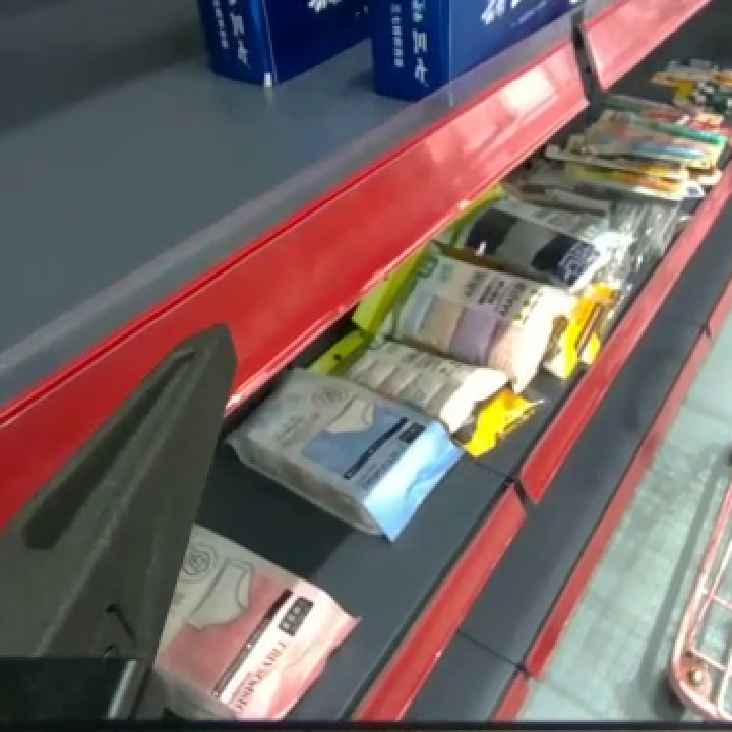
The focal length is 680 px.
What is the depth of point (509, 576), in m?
1.03
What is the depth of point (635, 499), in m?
1.26
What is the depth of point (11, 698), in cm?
6.2
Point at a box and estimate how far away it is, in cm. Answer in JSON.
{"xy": [271, 37], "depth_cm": 30.4}
